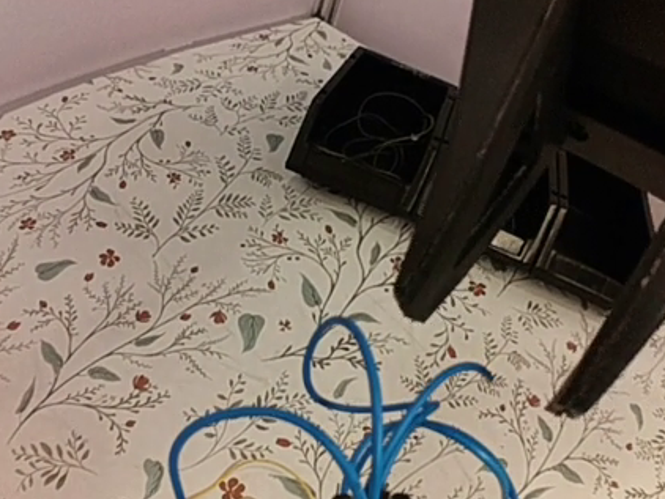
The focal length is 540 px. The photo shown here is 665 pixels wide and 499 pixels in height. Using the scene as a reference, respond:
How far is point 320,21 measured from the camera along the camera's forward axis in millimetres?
764

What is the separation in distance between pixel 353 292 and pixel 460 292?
3.93 inches

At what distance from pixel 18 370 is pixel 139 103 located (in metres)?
0.316

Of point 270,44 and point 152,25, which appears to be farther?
point 270,44

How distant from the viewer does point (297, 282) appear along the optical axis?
0.426 m

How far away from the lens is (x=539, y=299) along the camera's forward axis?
48.2 centimetres

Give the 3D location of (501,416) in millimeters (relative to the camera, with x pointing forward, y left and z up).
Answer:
(386, -129, -129)

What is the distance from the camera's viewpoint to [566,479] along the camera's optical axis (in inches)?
14.12

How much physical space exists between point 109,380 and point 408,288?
0.292 meters

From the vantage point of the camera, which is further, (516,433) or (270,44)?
(270,44)

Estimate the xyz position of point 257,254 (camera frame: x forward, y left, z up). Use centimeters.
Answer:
(43.6, 6.1, -0.4)

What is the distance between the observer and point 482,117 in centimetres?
10.0

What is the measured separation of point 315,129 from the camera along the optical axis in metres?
0.486

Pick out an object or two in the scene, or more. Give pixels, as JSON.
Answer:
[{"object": "blue cable", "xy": [371, 477]}]

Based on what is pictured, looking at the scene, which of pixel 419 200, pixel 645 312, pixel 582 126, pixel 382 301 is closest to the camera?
pixel 645 312

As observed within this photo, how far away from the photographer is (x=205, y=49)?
2.067ft

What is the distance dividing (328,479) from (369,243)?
0.218 meters

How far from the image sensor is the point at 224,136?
1.721ft
